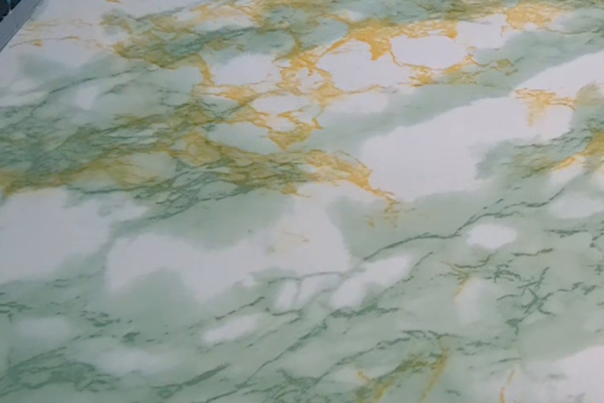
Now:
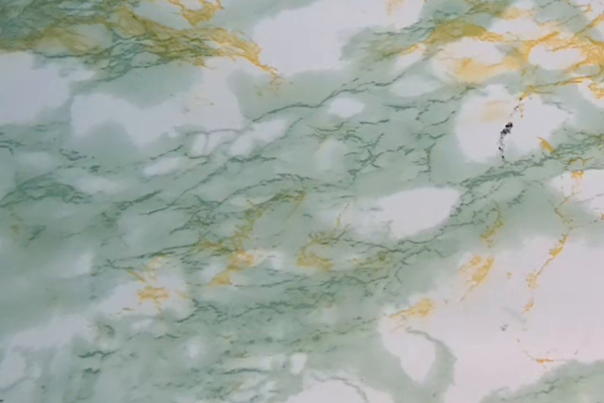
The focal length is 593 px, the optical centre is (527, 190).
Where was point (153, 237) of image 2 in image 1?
out of view
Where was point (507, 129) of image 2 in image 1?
out of view
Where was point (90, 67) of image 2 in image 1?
[142, 202]
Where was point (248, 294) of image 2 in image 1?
out of view
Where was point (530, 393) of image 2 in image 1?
out of view
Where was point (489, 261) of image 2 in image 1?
out of view
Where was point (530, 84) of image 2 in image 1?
out of view
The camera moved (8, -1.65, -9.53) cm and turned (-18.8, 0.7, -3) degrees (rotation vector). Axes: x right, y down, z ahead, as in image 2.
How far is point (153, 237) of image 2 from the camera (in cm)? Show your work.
Same point in image 1: out of view, so can't triangulate
Depth ≈ 27.9 cm
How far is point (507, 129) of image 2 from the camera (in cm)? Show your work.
Same point in image 1: out of view, so can't triangulate
Depth ≈ 31.3 cm
